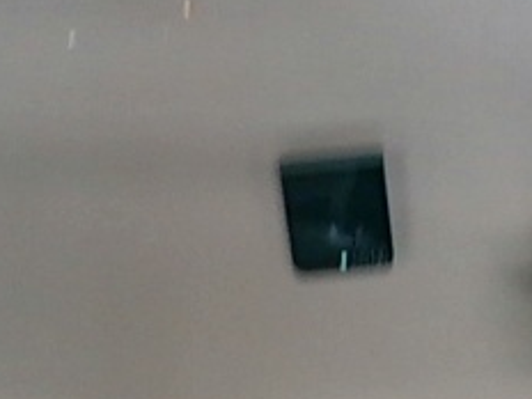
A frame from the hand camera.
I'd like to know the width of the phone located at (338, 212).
2.8 in
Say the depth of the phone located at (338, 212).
23.9 in
